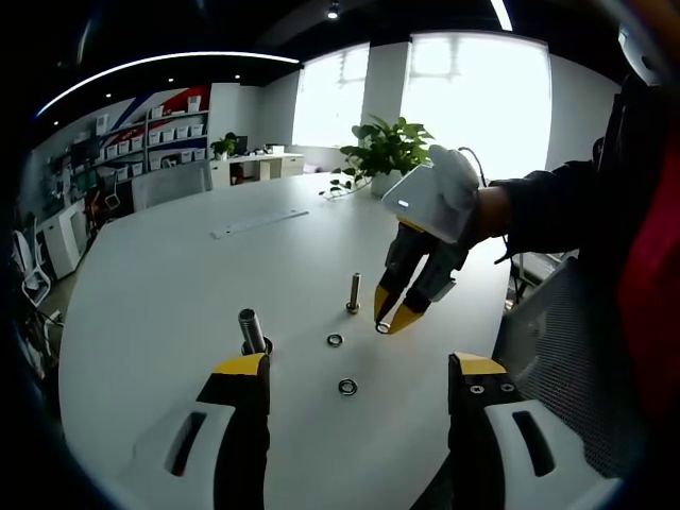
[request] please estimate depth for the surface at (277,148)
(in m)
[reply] 3.37m or so.
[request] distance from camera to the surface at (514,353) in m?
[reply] Depth: 0.23m.
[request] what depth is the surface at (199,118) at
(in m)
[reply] Around 3.36m.
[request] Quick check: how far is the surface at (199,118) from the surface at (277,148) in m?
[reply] Best guess: 2.49m.
